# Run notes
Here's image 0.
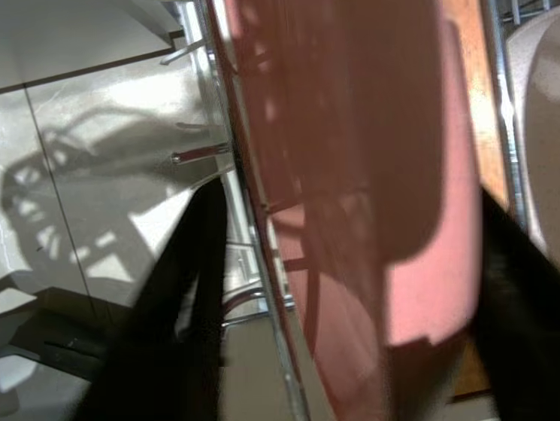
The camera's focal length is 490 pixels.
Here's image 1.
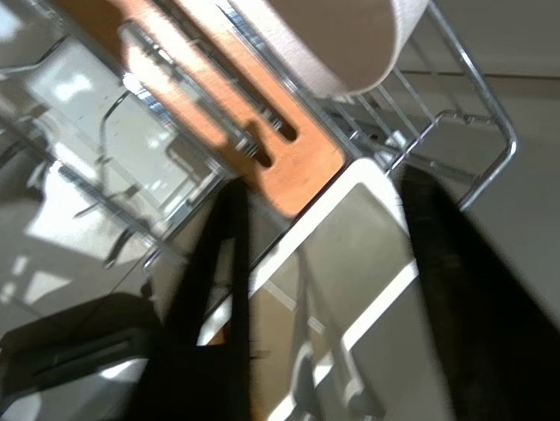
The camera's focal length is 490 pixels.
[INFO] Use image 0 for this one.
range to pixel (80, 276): 78.7 cm
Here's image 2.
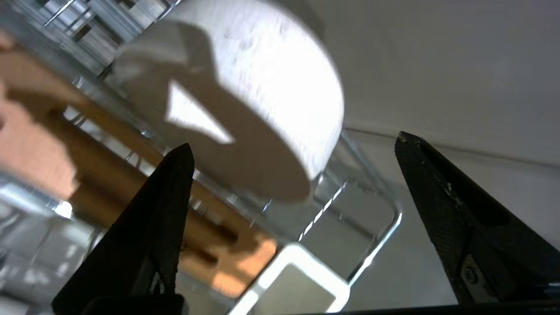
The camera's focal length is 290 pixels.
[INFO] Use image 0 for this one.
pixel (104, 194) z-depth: 76.5 cm
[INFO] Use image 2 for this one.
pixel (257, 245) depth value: 17.1 cm
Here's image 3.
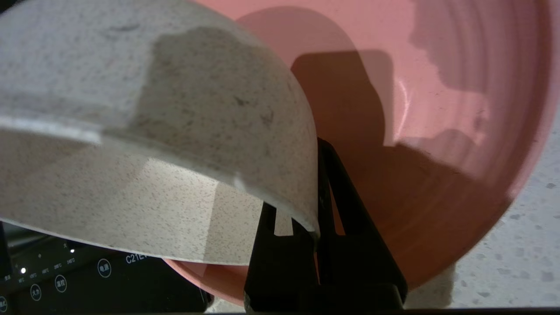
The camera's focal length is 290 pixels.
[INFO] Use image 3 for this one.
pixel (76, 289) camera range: 22.6 cm
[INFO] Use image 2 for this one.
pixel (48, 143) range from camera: 12.7 cm
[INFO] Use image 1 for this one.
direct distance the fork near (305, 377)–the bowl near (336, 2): 19.1 cm
